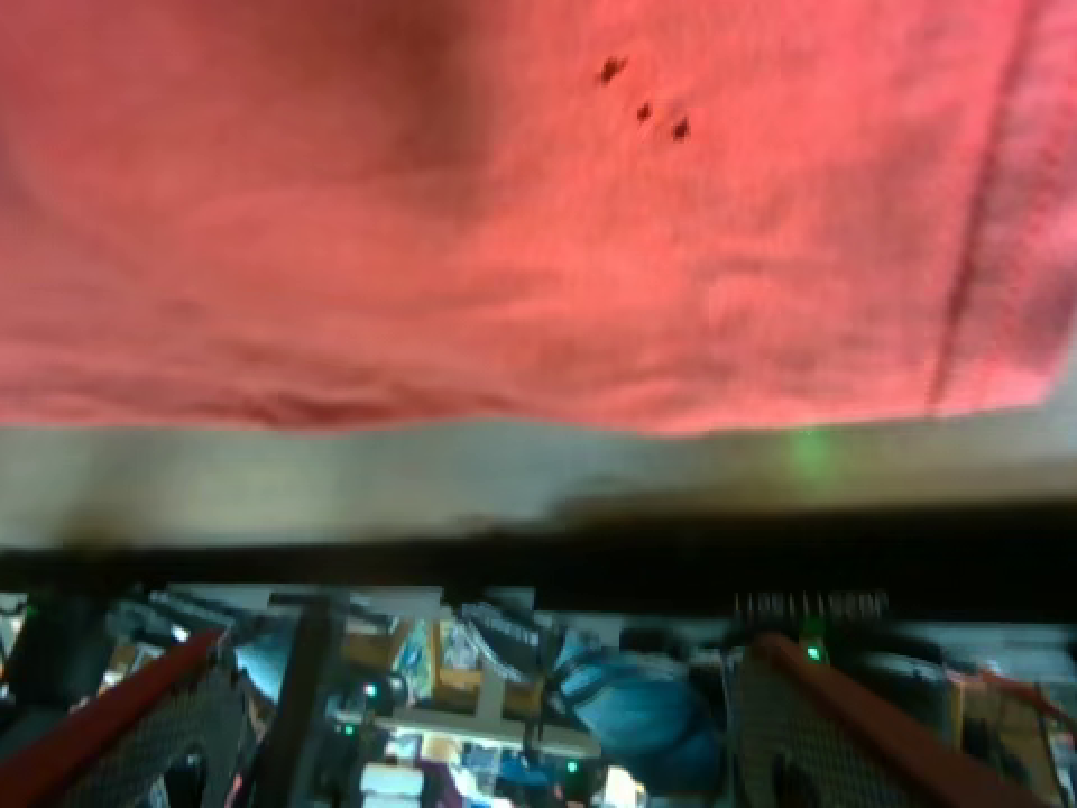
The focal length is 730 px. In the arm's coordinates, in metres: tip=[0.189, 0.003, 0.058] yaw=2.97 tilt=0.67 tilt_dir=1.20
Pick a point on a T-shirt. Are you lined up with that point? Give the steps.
T-shirt: pixel (656, 216)
Going straight down, the gripper lands at: (551, 249)
Error right in the picture ~ 0.015 m
Error up in the picture ~ 0.011 m
Picture right, in the arm's axes = (cos(yaw), sin(yaw)) = (cos(2.97), sin(2.97)) = (-0.985, 0.171)
Picture up, in the arm's axes = (-sin(yaw), cos(yaw)) = (-0.171, -0.985)
Move = error right * picture right + error up * picture up = 0.015 * (-0.985, 0.171) + 0.011 * (-0.171, -0.985) = (-0.017, -0.008) m
Goal = tip + move = (0.189, 0.003) + (-0.017, -0.008) = (0.172, -0.005) m
Distance to move = sqrt((-0.017)**2 + (-0.008)**2) = 0.019 m
Lined up (within 0.02 m)? 0.019 < 0.02, so yes
